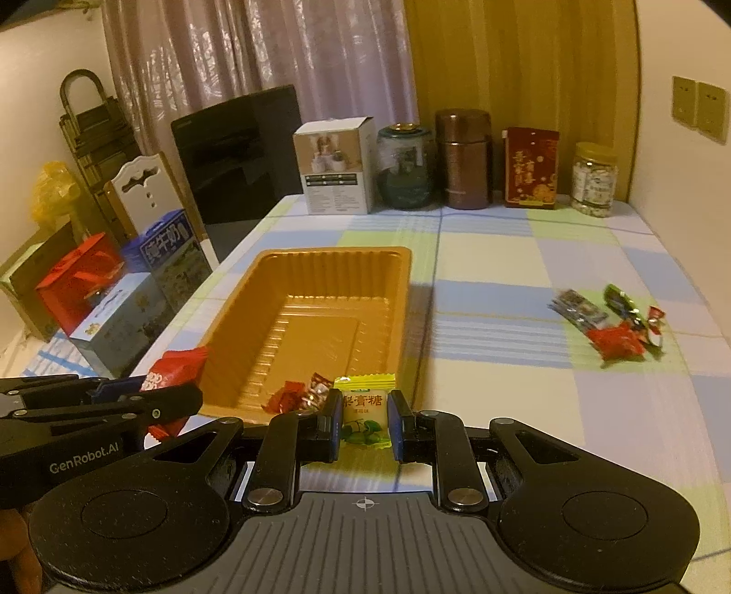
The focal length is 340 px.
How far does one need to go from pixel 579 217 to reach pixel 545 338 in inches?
14.64

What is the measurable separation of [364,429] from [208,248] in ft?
3.842

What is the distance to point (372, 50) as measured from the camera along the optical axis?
1.144 meters

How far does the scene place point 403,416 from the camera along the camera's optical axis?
0.339 feet

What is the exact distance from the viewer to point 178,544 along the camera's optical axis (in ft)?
0.133

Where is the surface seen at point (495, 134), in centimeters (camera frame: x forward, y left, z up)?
(59.3, -27.5, 37.7)

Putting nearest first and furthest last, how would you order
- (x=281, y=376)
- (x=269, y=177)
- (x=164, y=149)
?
(x=281, y=376) → (x=269, y=177) → (x=164, y=149)

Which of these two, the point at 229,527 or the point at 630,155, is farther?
the point at 630,155

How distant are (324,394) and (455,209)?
0.478 meters

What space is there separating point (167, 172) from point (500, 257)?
1486 millimetres

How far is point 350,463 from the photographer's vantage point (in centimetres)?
28.9

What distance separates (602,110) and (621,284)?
1.357ft

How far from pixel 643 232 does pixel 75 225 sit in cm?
233.4

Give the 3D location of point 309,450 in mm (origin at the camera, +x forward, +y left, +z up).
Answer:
(90, 15, -37)

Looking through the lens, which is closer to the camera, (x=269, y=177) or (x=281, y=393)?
(x=281, y=393)

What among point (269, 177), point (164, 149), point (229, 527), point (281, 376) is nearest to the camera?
point (229, 527)

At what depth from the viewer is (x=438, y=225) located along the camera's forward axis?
1.964 feet

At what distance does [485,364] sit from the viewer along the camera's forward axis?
1.147 ft

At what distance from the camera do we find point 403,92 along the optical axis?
4.164 ft

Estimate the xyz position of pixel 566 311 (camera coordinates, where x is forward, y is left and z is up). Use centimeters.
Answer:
(36.7, -25.2, 0.8)

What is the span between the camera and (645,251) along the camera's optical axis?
1.489ft

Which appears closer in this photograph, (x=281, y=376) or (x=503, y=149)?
(x=281, y=376)

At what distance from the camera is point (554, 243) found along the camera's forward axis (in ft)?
1.660
